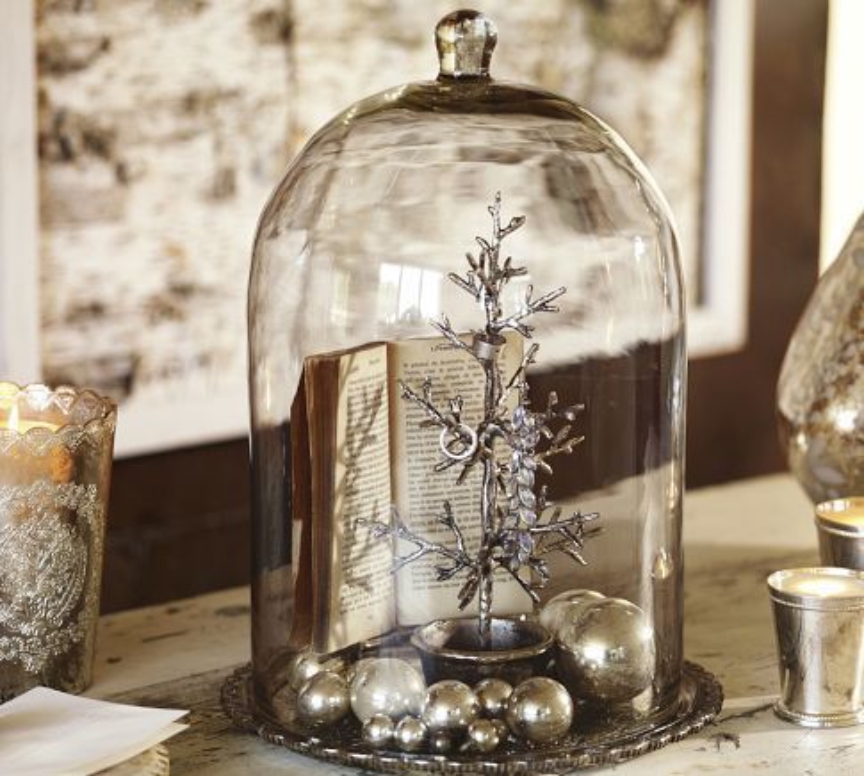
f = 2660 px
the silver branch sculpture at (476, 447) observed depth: 150.8 centimetres
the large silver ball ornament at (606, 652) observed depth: 153.1 centimetres
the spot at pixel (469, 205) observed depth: 160.7 centimetres
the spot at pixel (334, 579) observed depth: 154.1 centimetres
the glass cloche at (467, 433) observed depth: 151.1 centimetres
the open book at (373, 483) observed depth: 154.8 centimetres
